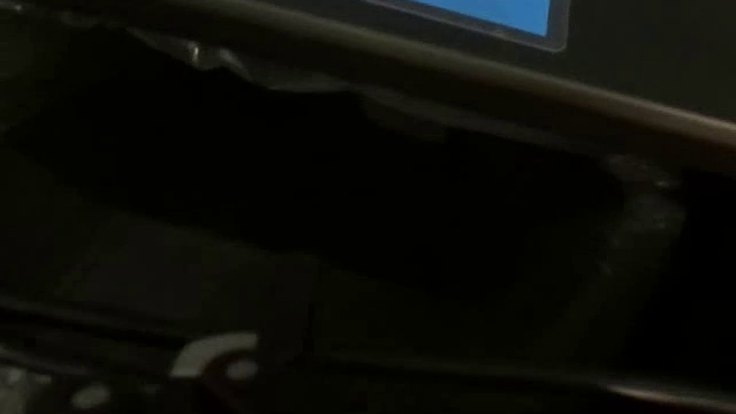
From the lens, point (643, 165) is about 0.284 m away.
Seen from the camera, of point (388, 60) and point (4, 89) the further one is point (4, 89).
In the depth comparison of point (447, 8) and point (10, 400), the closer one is point (10, 400).
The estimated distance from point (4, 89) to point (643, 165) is 0.334 m.
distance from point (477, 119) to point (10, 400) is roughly 0.170 m
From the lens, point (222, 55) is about 0.282 m away.
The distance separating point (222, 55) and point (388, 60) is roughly 0.062 m.
